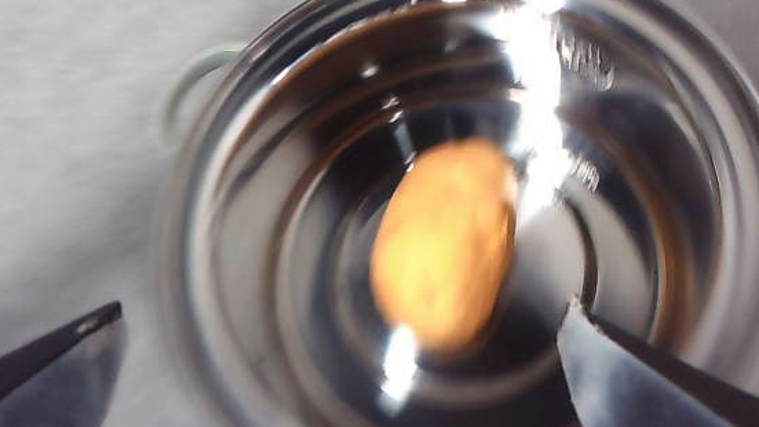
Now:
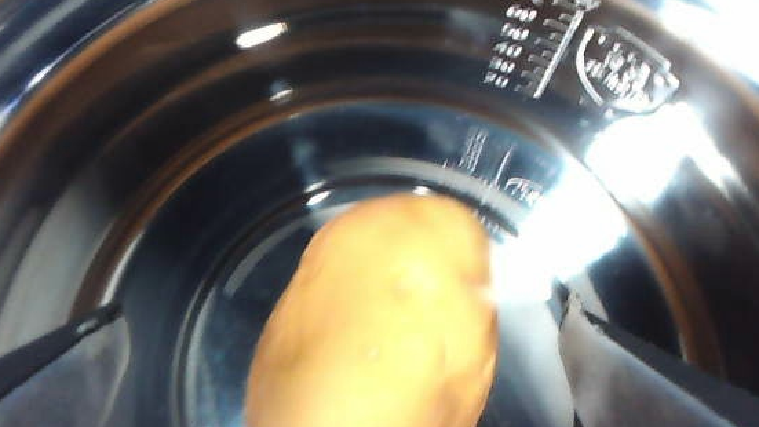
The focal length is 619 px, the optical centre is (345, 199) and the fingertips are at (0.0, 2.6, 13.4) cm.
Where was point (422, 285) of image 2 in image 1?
[462, 188]
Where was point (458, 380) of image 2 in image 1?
[483, 235]
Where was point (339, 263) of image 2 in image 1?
[419, 181]
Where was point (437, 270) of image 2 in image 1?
[471, 180]
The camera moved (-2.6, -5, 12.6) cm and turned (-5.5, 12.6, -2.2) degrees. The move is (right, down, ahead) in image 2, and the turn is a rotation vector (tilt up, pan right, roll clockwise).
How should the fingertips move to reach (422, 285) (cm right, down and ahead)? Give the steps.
In image 1: (462, 188)
Lens distortion: small
With the camera's turn undone = (462, 188) rotated by (5.5, -12.6, 2.2) degrees = (326, 131)
Shift in y = 131 − 285 = -154 px
Pixels from centre = 131 − 199 = -68 px
Depth = (focal length × move down − pixels from centre × move ahead) ÷ shift = (619 × (-5) − (-68) × 12.6) ÷ (-154) = (-3095 − (-856.8)) ÷ (-154) = -2238.2 ÷ (-154) = 14.5 cm
Right of the camera = (x − centre x) × depth ÷ focal length = (422 − 345) × 14.5 ÷ 619 = 1.8 cm
Down from the camera = (y − centre y) × depth ÷ focal length = (285 − 199) × 14.5 ÷ 619 = 2.0 cm
Offset = (right, down, depth) − fingertips = (1.8, 2.0, 14.5) − (0.0, 2.6, 13.4) = (1.8, -0.6, 1.1) cm
Is that point where the fingertips would close? maybe
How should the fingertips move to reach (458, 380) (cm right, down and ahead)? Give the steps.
In image 1: (483, 235)
Lens distortion: small
With the camera's turn undone = (483, 235) rotated by (5.5, -12.6, 2.2) degrees = (344, 178)
Shift in y = 178 − 380 = -202 px
Pixels from centre = 178 − 199 = -21 px
Depth = (focal length × move down − pixels from centre × move ahead) ÷ shift = (619 × (-5) − (-21) × 12.6) ÷ (-202) = (-3095 − (-264.6)) ÷ (-202) = -2830.4 ÷ (-202) = 14.0 cm
Right of the camera = (x − centre x) × depth ÷ focal length = (458 − 345) × 14.0 ÷ 619 = 2.6 cm
Down from the camera = (y − centre y) × depth ÷ focal length = (380 − 199) × 14.0 ÷ 619 = 4.1 cm
Offset = (right, down, depth) − fingertips = (2.6, 4.1, 14.0) − (0.0, 2.6, 13.4) = (2.6, 1.5, 0.6) cm
Is that point where the fingertips would close? maybe
